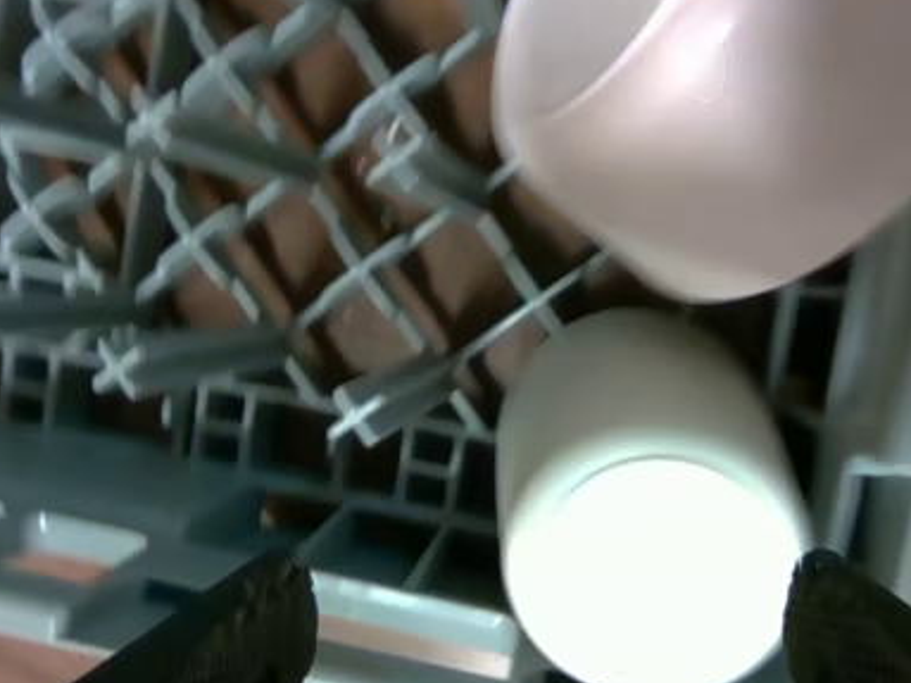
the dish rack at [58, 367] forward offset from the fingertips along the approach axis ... 0.149 meters
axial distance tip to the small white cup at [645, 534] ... 0.044 meters
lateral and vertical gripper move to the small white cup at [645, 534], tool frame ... right 0.021 meters and down 0.030 meters
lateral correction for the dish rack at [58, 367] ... left
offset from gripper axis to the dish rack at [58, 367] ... left 0.157 meters and down 0.053 meters
